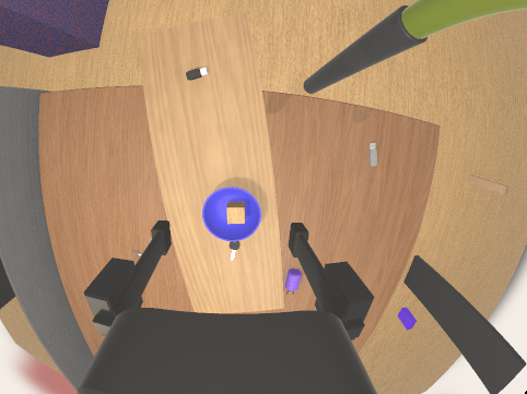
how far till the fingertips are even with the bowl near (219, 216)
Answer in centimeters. ~23.0 cm
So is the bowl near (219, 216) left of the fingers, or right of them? left
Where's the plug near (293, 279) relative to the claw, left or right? right
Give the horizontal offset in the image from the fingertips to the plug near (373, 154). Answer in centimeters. right 26.6 cm
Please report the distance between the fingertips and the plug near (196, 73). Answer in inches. ~11.6 in
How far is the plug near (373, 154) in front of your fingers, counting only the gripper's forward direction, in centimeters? ~20.8 cm
